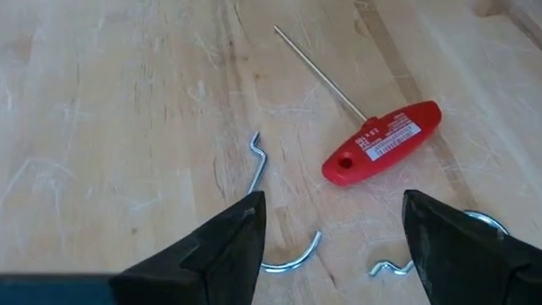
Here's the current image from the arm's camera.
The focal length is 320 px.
i need the depth for the red T-handle key @ (379, 144)
Reply in plain English.
Close to 16.5 centimetres.
Is the red T-handle key @ (379, 144) located at the right of the gripper, in this picture? Write 1 for yes and 0 for no.
1
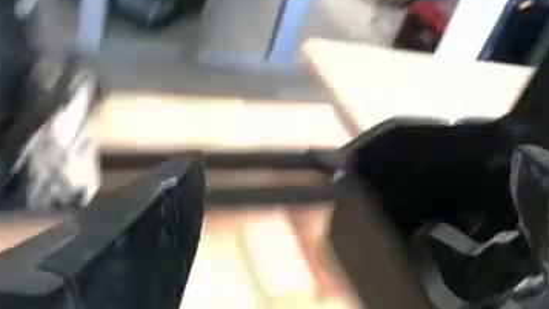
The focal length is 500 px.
i need the depth for the black cup @ (463, 255)
Reply in plain English.
Close to 18.8 centimetres.
Is the black cup @ (463, 255) located at the right of the gripper, in this picture? Write 1 for yes and 0 for no.
1
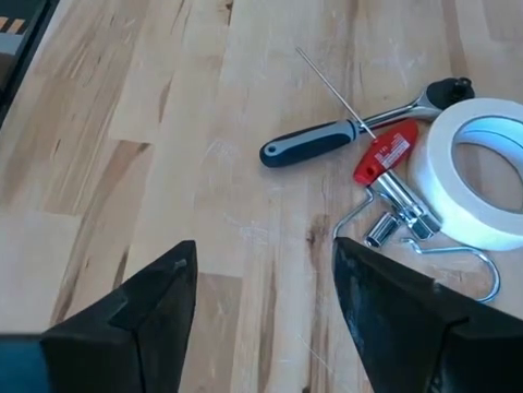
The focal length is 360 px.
i need the depth for the black-handled ratchet @ (321, 139)
Reply in plain English.
Close to 28.3 centimetres.
Is the black-handled ratchet @ (321, 139) located at the right of the gripper, in this picture? Write 1 for yes and 0 for no.
1
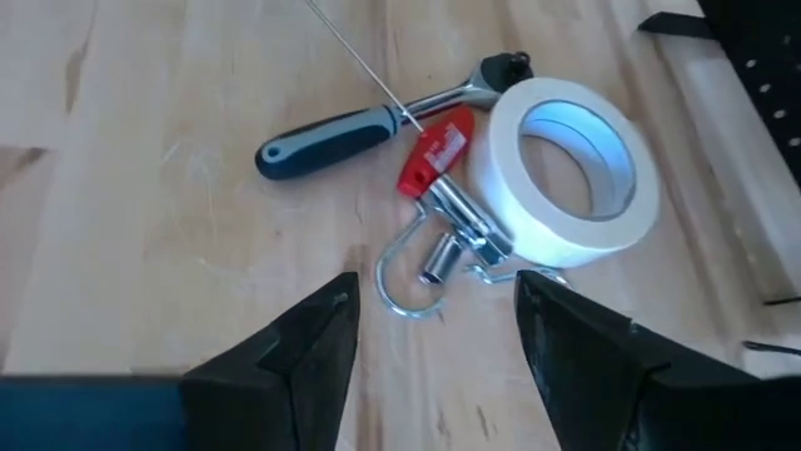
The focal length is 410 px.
i need the depth for the clamp @ (477, 229)
Reply in plain English.
Close to 22.2 centimetres.
Is the clamp @ (477, 229) located at the right of the gripper, in this picture? Write 1 for yes and 0 for no.
1
